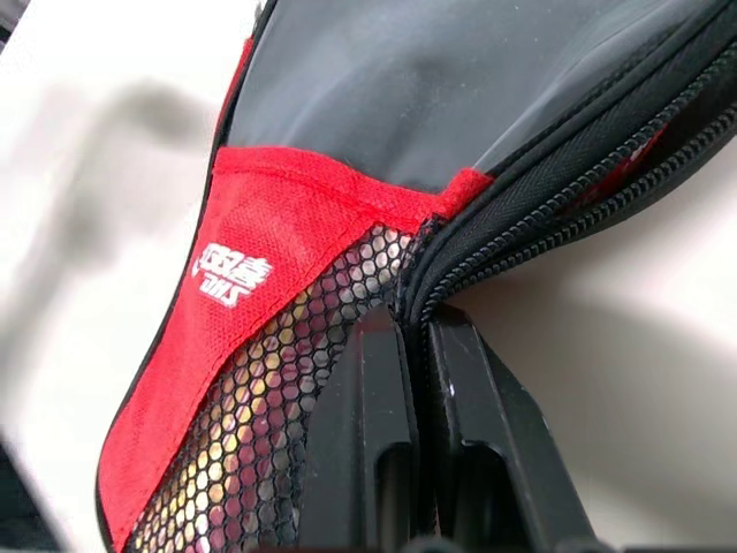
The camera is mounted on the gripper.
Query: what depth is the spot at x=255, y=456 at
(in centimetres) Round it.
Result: 9
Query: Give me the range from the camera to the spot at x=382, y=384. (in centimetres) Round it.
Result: 7
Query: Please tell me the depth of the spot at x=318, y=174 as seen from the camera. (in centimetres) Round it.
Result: 12
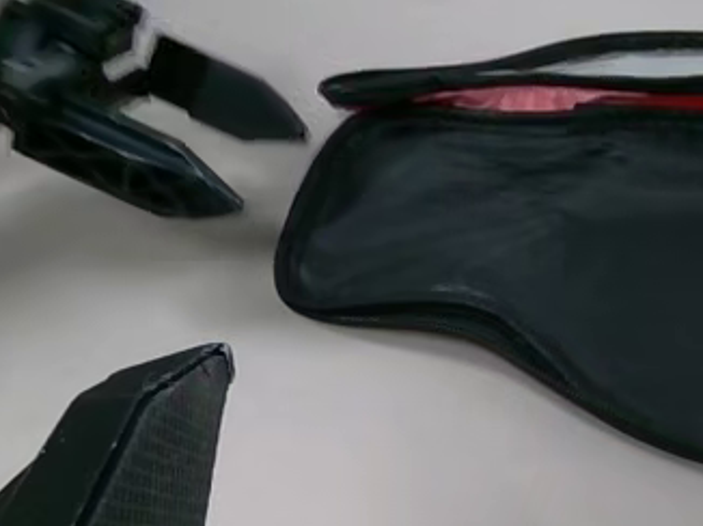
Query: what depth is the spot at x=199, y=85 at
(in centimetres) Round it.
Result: 38
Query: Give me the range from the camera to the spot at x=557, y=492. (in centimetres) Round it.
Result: 25
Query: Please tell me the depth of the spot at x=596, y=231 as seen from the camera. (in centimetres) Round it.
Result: 33
